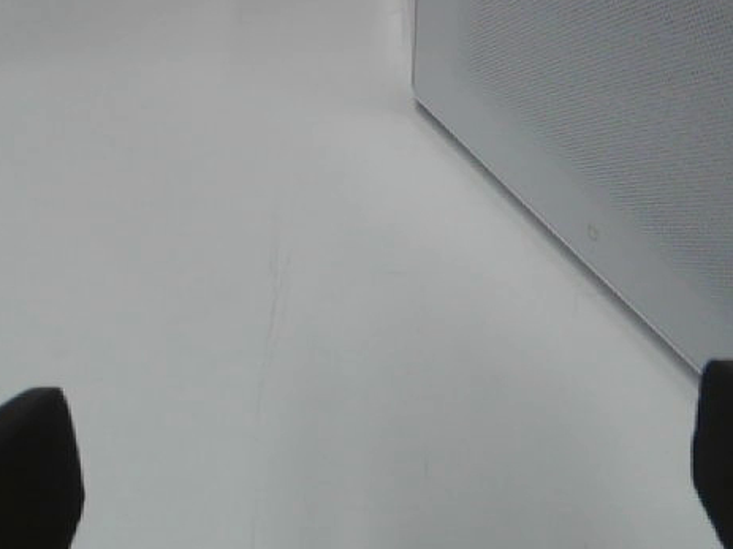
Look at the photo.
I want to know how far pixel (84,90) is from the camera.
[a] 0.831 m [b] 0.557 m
[b]
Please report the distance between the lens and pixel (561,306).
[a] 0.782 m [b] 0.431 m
[b]
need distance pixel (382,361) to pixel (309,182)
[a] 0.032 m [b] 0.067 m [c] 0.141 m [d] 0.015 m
[c]
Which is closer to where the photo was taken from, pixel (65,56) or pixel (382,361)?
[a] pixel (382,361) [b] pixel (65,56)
[a]
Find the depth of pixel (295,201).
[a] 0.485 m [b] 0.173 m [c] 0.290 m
[a]
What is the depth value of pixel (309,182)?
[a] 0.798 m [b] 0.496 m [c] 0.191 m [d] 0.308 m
[b]
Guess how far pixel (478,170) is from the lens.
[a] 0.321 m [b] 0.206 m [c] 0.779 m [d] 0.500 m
[d]
